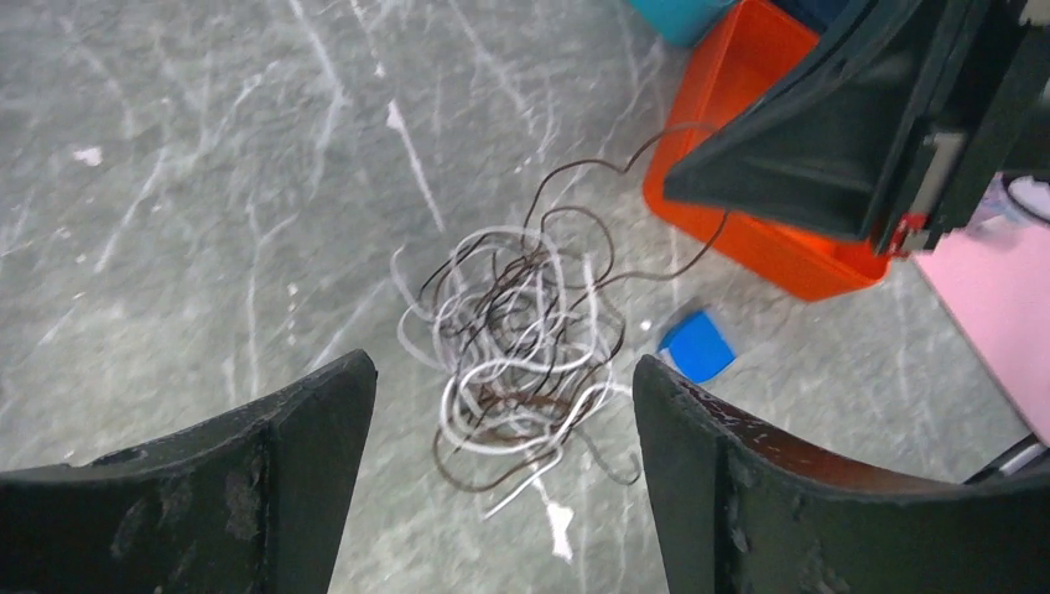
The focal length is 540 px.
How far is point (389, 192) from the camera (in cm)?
35.4
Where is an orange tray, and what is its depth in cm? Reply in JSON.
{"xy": [753, 48], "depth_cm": 45.4}
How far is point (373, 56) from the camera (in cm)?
37.2
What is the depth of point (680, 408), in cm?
10.5
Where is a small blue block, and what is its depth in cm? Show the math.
Pixel: (694, 345)
Opposite edges: (679, 325), (715, 375)
Apparent span = √((715 − 679)² + (375 − 325)²) = 62 px
Real span ≈ 4.3 cm
Depth = focal length × real span / apparent span = 540 × 4.3 / 62 = 37.5 cm
